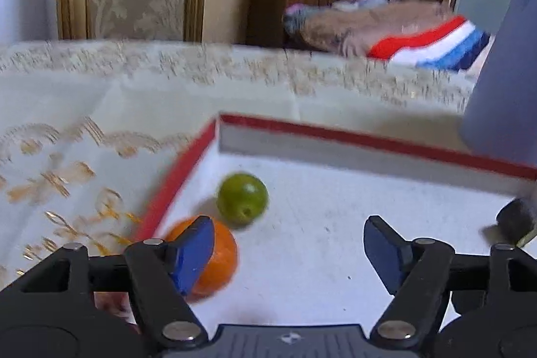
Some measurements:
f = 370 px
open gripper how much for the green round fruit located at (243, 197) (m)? 0.034m
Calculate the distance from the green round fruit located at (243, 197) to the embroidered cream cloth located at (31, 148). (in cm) 20.5cm
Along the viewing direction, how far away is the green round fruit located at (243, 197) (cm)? 22.7cm
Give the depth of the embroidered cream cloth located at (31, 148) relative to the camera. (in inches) 10.4in
